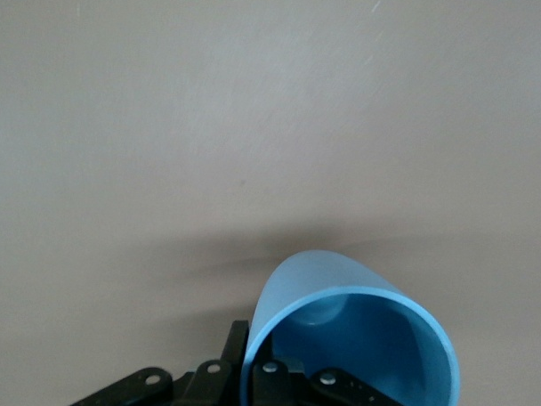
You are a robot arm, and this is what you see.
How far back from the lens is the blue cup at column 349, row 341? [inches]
Depth: 8.1 in.
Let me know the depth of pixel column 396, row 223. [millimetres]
The camera is 237 mm from pixel column 396, row 223.
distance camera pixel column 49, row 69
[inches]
Its depth is about 8.8 in.
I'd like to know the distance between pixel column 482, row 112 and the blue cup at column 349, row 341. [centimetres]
~17.1 cm
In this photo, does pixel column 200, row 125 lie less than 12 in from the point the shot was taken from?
yes
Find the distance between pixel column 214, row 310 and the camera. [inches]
Somewhere near 9.7 in.
